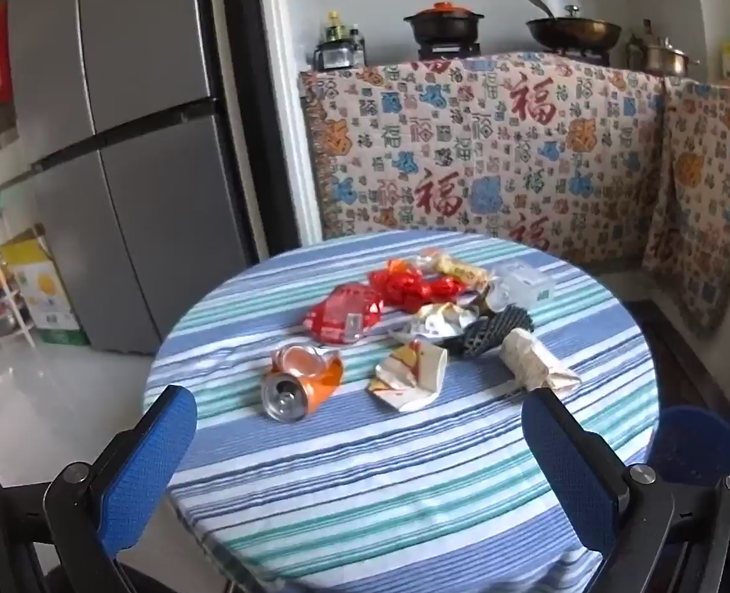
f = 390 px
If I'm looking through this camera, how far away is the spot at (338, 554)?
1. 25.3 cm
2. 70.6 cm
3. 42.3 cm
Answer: 1. 25.3 cm
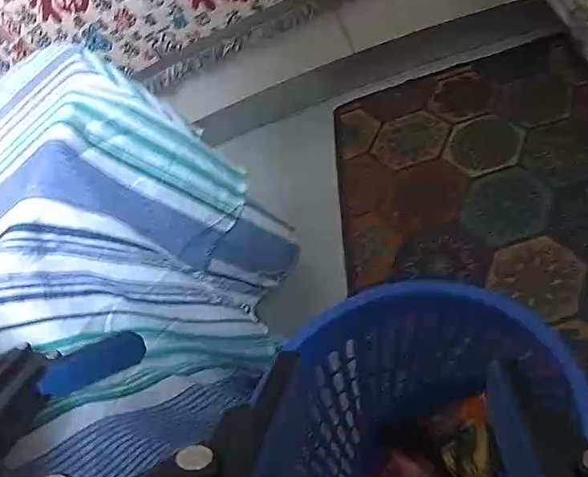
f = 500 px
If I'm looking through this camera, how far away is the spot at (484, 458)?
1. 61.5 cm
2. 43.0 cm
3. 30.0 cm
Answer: 2. 43.0 cm
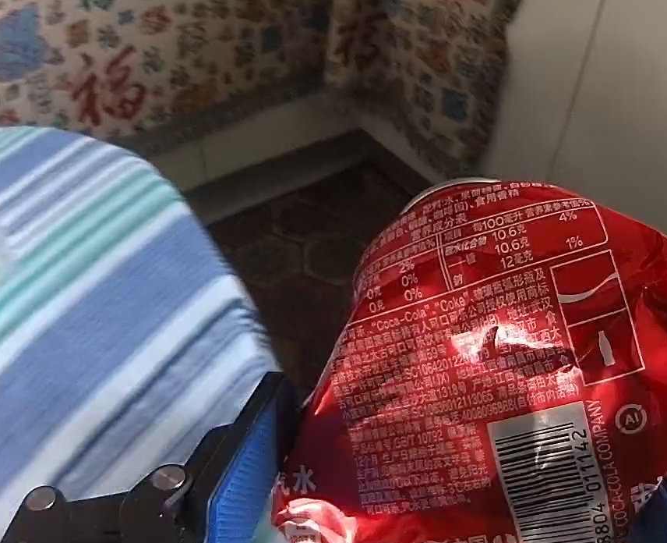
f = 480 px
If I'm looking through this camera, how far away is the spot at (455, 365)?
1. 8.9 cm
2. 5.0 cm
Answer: 1. 8.9 cm
